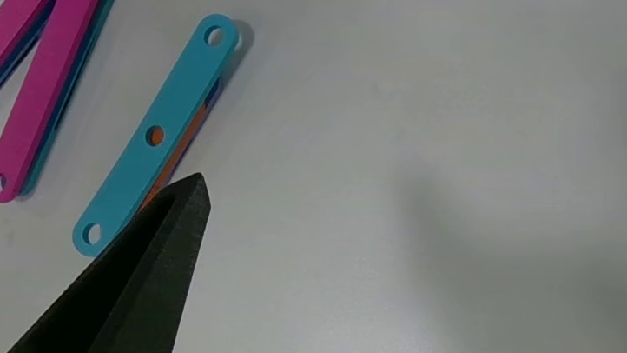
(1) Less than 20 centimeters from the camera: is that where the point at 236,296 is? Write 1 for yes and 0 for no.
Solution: 0
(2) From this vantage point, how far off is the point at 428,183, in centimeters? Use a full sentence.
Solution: The point at 428,183 has a depth from the camera of 21.7 centimeters.
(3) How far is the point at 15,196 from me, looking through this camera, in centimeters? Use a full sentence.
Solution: The distance from the camera to the point at 15,196 is 28.4 centimeters.
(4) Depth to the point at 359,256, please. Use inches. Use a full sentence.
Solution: The range from the camera to the point at 359,256 is 8.7 inches.
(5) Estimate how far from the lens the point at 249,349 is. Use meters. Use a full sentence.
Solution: Measured from the camera, the point at 249,349 is 0.230 meters away.
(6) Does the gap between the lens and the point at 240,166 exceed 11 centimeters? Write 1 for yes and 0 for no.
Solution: 1
